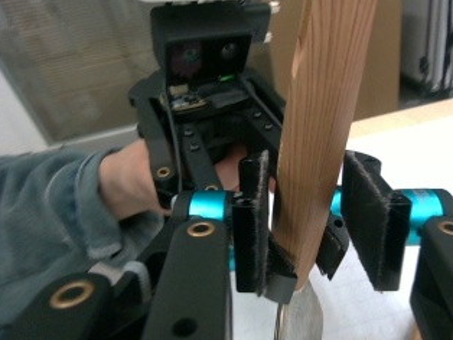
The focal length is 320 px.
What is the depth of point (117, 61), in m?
2.341
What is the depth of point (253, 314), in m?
0.285
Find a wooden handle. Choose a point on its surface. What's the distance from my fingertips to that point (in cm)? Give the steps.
Where the fingertips would meet: pixel (299, 184), depth ~ 11.2 cm
Wooden handle: pixel (338, 13), depth ~ 7.1 cm
Ahead = object depth - fingertip depth = 7.1 - 11.2 = -4.1 cm
Right of the fingertips ~ 0.6 cm
Down from the fingertips ~ -4.1 cm
Total distance = sqrt(ahead**2 + right**2 + down**2) = sqrt((-4.1)**2 + 0.6**2 + (-4.1)**2) = 5.8 cm
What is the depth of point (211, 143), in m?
0.173
